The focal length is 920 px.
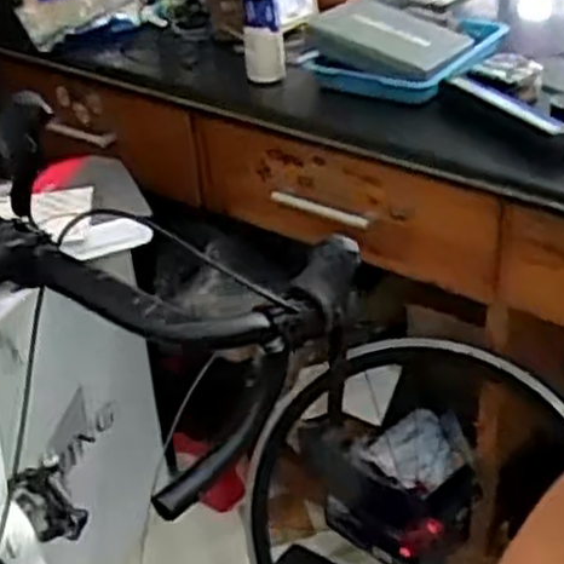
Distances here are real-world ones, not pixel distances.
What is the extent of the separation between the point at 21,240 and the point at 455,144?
70.9 cm

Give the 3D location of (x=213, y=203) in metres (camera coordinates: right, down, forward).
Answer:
(-0.119, -0.137, 1.643)

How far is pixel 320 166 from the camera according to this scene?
4.702 feet

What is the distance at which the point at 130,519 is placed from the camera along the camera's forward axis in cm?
172.2

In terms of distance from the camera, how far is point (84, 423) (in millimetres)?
1622

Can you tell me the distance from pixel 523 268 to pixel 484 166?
0.159 meters

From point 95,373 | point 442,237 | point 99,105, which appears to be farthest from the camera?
point 99,105

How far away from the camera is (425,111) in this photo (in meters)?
1.400

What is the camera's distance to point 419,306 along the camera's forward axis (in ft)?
5.355

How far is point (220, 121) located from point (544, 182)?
1.893 ft

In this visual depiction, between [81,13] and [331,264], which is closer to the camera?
[331,264]

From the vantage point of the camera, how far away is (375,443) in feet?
5.133

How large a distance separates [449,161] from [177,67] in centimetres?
59.5

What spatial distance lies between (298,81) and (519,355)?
0.571m

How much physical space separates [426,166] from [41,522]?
0.704 metres

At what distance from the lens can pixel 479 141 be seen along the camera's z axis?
129.4 cm

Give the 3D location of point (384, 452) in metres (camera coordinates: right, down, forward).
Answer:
(0.175, 0.291, 1.564)

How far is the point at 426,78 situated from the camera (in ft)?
4.694

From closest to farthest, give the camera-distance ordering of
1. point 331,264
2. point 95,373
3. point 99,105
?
1. point 331,264
2. point 95,373
3. point 99,105

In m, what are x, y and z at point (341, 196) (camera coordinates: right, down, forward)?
(0.091, -0.128, 1.388)

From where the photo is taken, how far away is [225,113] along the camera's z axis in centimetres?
151.8

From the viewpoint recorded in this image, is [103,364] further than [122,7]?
No

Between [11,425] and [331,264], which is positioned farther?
[11,425]
